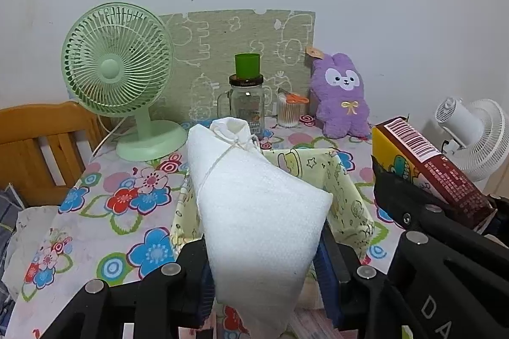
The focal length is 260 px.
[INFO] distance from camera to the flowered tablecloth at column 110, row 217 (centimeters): 36.1
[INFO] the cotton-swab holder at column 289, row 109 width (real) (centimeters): 7.0
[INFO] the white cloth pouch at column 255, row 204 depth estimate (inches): 3.8
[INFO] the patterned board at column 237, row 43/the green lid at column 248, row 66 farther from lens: patterned board
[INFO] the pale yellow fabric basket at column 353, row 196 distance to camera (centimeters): 27.7
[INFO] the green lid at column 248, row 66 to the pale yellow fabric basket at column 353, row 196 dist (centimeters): 34.6
